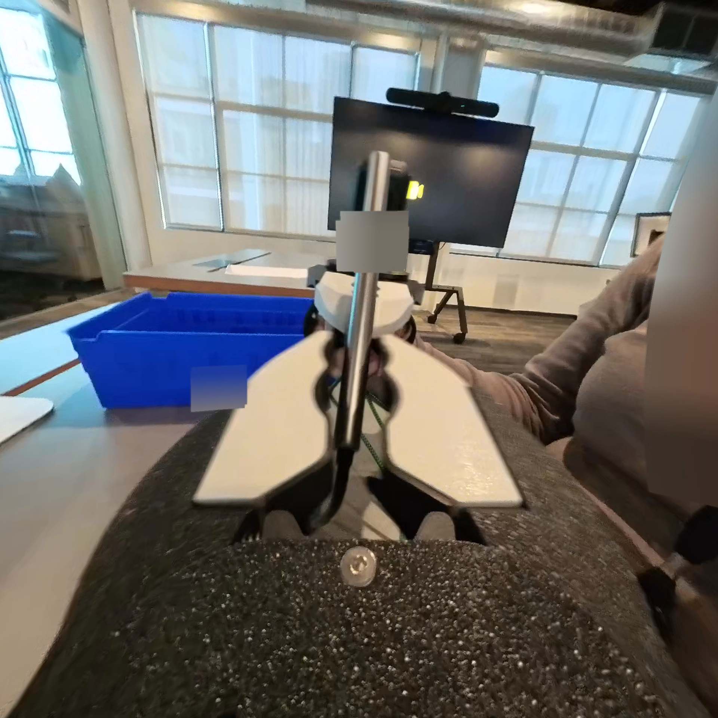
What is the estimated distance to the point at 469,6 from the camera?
2.612m

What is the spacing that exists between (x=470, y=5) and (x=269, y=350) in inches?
154.86

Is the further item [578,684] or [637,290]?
[637,290]

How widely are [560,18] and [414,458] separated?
14.275 ft

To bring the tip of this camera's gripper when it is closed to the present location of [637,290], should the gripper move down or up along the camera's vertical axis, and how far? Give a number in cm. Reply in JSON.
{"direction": "up", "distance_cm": 6.2}

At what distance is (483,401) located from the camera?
88mm

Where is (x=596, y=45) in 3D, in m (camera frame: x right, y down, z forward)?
(2.214, -2.917, 2.806)

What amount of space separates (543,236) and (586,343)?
472.4cm

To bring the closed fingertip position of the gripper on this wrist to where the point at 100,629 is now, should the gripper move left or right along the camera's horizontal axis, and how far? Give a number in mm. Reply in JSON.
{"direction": "left", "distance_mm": 37}

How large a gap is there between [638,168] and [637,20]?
171.3 cm

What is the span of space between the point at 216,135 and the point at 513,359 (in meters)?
4.110

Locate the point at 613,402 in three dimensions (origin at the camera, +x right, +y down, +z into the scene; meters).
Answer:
(0.216, 0.037, 0.255)

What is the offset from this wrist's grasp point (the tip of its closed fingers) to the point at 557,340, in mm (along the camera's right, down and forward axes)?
(252, -13, 237)

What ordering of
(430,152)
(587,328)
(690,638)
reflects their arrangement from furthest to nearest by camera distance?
(430,152)
(587,328)
(690,638)

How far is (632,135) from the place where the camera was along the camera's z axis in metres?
3.723

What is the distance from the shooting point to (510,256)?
4187 mm

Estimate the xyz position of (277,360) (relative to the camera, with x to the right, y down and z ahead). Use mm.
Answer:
(-28, 0, 105)

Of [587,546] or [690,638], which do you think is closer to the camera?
[587,546]

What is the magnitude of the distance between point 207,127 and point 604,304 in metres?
4.590

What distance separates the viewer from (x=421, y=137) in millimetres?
2469

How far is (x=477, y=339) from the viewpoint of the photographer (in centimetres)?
311.8

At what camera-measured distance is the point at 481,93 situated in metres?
3.456

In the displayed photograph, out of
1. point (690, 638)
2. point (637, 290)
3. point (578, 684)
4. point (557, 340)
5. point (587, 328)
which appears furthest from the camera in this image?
point (557, 340)

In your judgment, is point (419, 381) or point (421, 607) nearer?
point (421, 607)

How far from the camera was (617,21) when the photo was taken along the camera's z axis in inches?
105.60

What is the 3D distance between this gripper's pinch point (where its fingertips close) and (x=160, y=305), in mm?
497

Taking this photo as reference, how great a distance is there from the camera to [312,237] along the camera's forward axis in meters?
3.960
